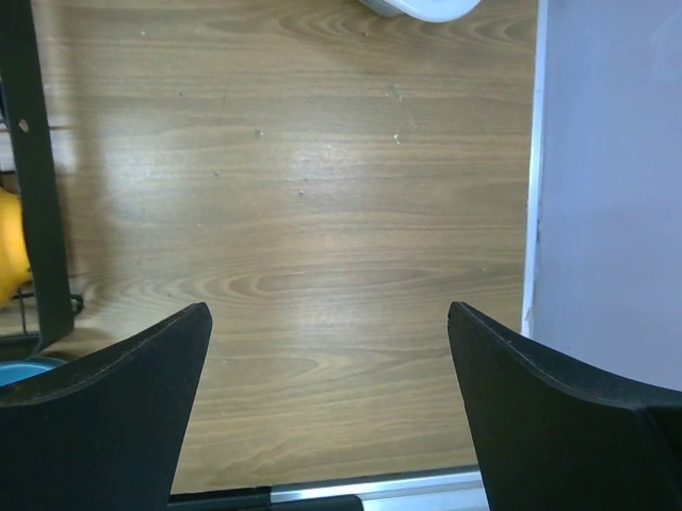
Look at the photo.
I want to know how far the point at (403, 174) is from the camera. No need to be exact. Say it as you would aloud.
thirty-seven centimetres

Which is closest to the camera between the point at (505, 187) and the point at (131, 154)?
the point at (131, 154)

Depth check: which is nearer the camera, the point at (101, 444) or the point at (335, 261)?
the point at (101, 444)

